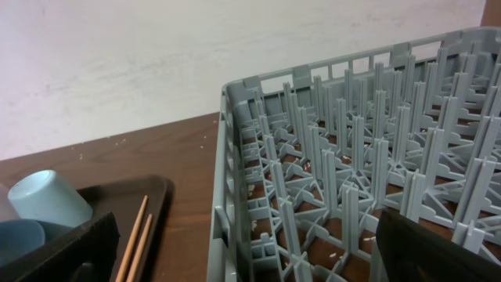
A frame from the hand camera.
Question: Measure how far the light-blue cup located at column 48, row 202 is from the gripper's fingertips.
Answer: The light-blue cup located at column 48, row 202 is located 0.350 m from the end effector's fingertips.

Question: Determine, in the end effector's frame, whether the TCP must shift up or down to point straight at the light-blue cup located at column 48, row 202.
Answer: In the gripper's frame, pointing straight at the light-blue cup located at column 48, row 202 requires the gripper to move down.

